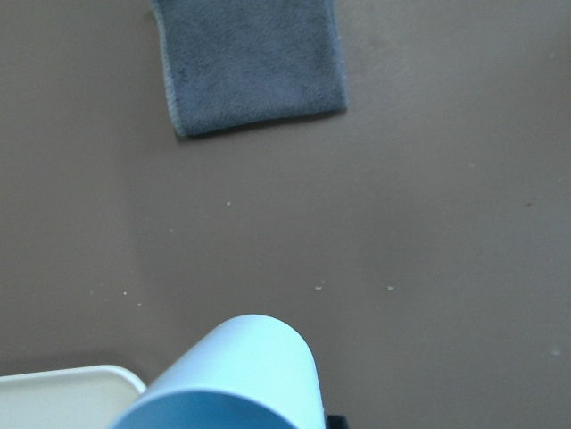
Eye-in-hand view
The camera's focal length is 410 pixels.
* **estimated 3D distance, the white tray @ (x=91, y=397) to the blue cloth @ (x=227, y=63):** 24.8 cm.
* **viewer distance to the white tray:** 28.2 cm.
